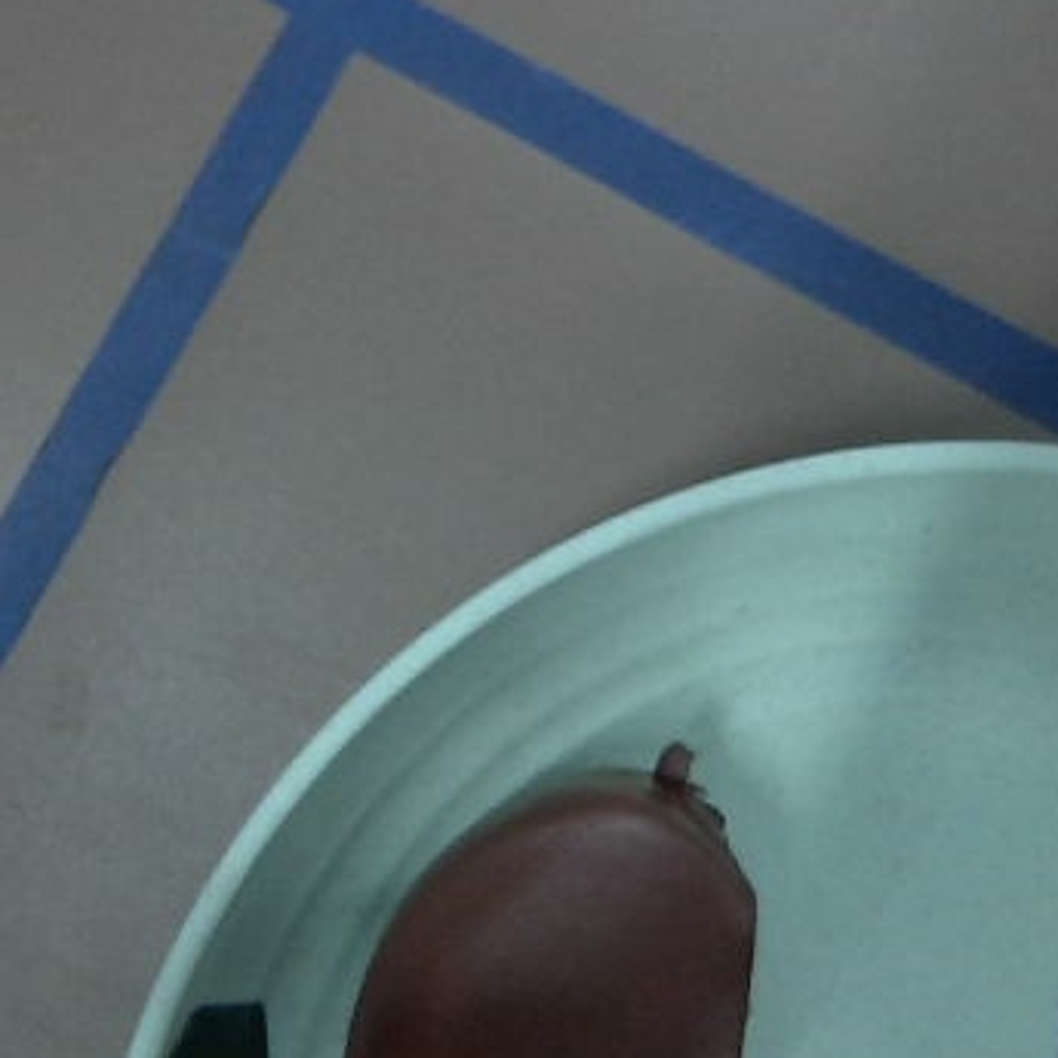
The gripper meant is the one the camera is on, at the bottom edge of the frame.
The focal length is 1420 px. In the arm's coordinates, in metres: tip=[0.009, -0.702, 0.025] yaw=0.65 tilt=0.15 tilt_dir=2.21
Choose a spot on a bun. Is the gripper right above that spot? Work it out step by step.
Bun: pixel (545, 1034)
Going straight down, the gripper lands at: (656, 1044)
Error right in the image: about -0.012 m
Error up in the image: about 0.007 m
Image right, in the arm's axes = (cos(yaw), sin(yaw)) = (cos(0.65), sin(0.65)) = (0.796, 0.605)
Image up, in the arm's axes = (-sin(yaw), cos(yaw)) = (-0.605, 0.796)
Move = error right * image right + error up * image up = -0.012 * (0.796, 0.605) + 0.007 * (-0.605, 0.796) = (-0.014, -0.002) m
Goal = tip + move = (0.009, -0.702) + (-0.014, -0.002) = (-0.005, -0.704) m
Distance to move = sqrt((-0.014)^2 + (-0.002)^2) = 0.014 m
Lined up (within 0.02 m)? 0.014 < 0.02, so yes
